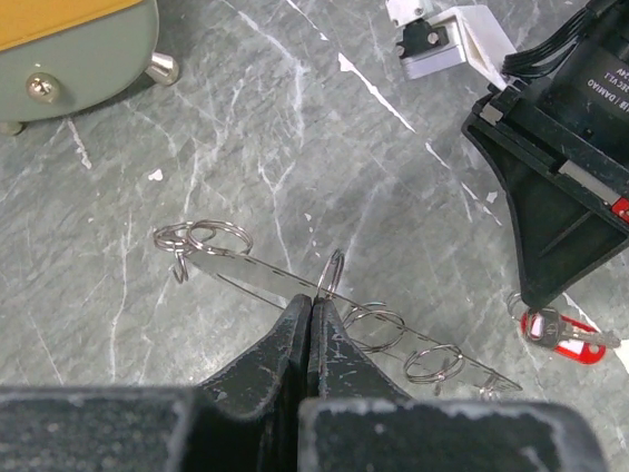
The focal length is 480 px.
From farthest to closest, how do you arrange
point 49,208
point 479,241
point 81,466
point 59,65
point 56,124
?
point 56,124
point 49,208
point 59,65
point 479,241
point 81,466

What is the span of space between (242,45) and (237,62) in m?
0.02

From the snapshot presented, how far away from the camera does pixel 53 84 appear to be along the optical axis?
0.38m

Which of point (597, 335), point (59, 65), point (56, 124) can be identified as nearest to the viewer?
point (597, 335)

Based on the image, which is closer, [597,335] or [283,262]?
[597,335]

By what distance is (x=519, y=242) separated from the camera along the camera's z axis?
0.872 ft

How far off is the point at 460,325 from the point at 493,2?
26.4 cm

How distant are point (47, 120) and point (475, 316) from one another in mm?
408

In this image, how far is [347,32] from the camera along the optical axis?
1.332 feet

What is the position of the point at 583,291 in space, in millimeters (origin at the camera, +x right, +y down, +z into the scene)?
(166, 34, 287)

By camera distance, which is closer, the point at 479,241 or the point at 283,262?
the point at 479,241

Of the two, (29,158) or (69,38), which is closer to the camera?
(69,38)

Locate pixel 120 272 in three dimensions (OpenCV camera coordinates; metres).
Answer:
(-0.147, 0.028, 0.370)

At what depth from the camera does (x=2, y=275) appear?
1.296 feet

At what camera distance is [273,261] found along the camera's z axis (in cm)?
34.4

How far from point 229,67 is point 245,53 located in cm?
1.8

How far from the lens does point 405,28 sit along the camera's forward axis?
0.827ft

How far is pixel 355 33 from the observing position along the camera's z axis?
15.87 inches

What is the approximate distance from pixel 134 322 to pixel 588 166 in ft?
1.00

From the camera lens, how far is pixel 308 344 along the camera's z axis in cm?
10.6

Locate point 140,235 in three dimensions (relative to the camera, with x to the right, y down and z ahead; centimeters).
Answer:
(-13.4, 0.0, 37.8)

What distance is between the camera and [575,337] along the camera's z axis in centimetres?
27.8

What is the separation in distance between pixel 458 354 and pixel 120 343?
23.4 centimetres
